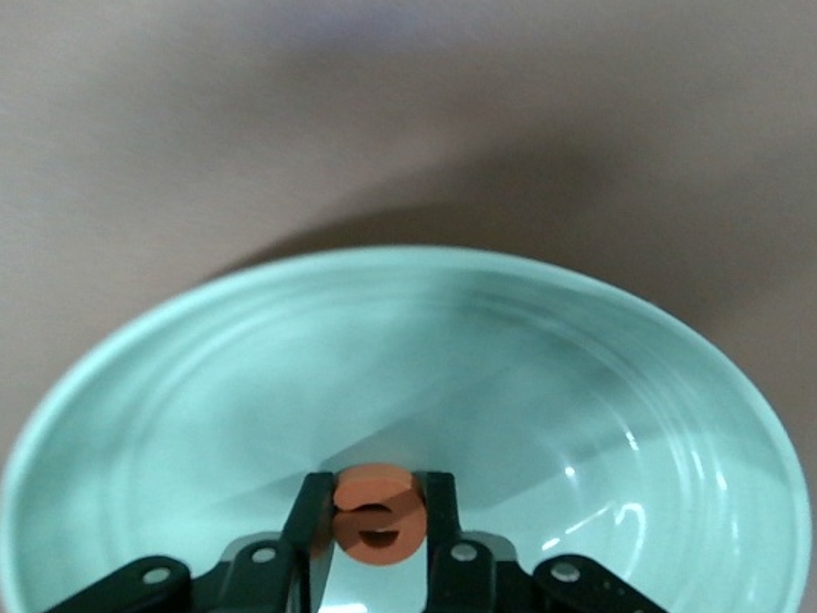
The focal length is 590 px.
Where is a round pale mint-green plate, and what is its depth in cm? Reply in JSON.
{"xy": [598, 433], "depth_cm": 15.1}
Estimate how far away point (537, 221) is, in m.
0.13
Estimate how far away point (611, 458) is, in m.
0.15
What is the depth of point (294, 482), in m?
0.16
